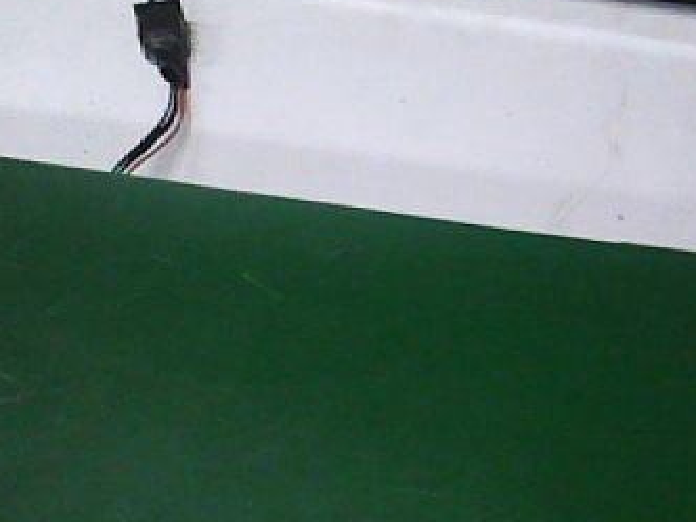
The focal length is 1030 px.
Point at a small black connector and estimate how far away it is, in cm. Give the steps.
Pixel: (164, 34)
Edge pixels: (158, 1), (172, 84)
Size in pixels = sqrt((172 - 158)^2 + (84 - 1)^2) = 84 px
True size: about 3.9 cm
Distance = focal length * true size / size in pixels = 1030 * 3.9 / 84 = 47.8 cm
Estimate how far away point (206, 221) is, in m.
0.346
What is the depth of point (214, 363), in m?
0.326
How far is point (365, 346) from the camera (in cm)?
32.7
